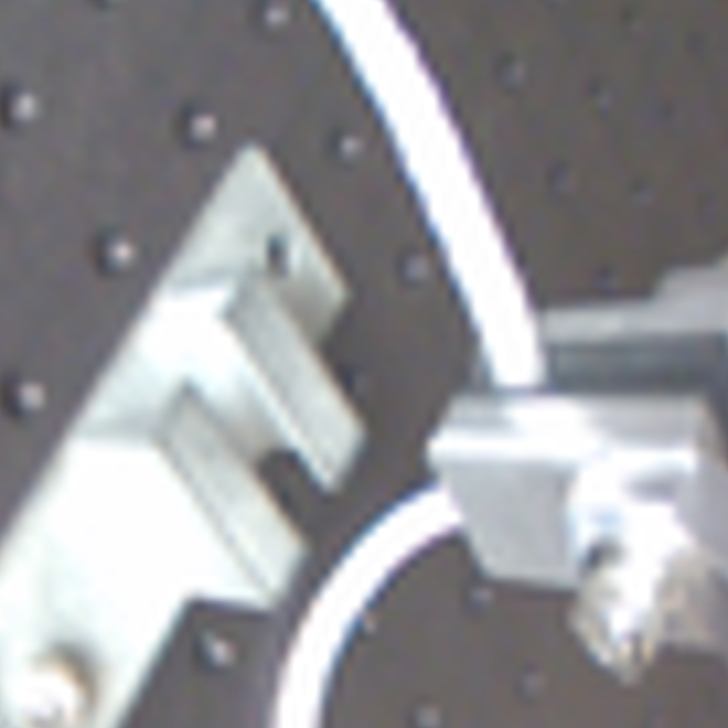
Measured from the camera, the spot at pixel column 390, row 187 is 22.9cm away.
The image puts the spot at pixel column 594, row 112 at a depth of 27.7cm.
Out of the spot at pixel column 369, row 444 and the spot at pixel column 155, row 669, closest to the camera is the spot at pixel column 155, row 669.
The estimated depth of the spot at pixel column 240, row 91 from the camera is 20.3cm.
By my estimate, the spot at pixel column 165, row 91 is 19.2cm from the camera.
